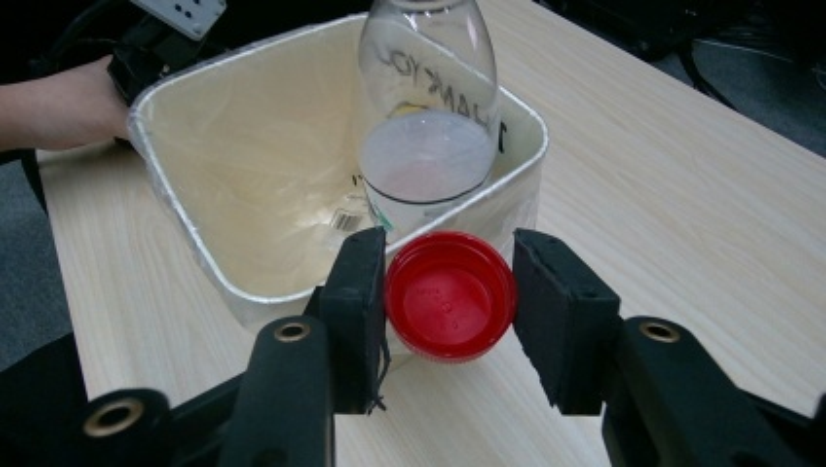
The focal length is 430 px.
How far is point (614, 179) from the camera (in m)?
0.373
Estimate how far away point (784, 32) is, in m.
1.579
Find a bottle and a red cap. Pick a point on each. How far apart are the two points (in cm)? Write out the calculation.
Bottle: pixel (429, 135), depth ≈ 16.8 cm
Red cap: pixel (449, 283), depth ≈ 10.0 cm
Difference across the image ≈ 5.1 cm
Depth difference = 16.8 − 10.0 = 6.8 cm
Distance = √(difference across the image² + depth difference²) = √(5.1² + 6.8²) = 8.5 cm
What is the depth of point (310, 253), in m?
0.319
